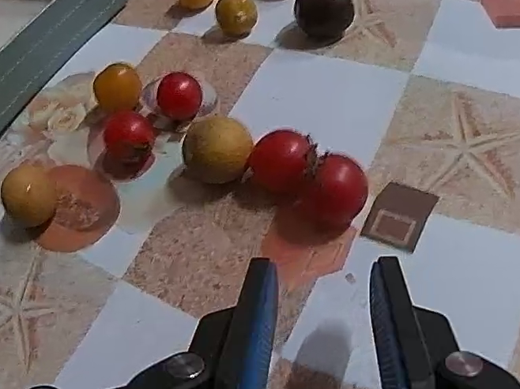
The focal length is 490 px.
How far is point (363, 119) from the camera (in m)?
0.189
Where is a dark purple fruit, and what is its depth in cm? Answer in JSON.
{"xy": [322, 6], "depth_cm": 21.0}
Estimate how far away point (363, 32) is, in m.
0.222
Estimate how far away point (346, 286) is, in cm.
14.8
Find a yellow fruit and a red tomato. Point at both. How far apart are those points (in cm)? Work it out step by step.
Yellow fruit: pixel (216, 145), depth ≈ 16.3 cm
Red tomato: pixel (282, 159), depth ≈ 16.2 cm
Difference in the image plane ≈ 2.3 cm
Depth difference = 16.3 - 16.2 = 0.1 cm
Distance = √(difference in the image plane² + depth difference²) = √(2.3² + 0.1²) = 2.3 cm
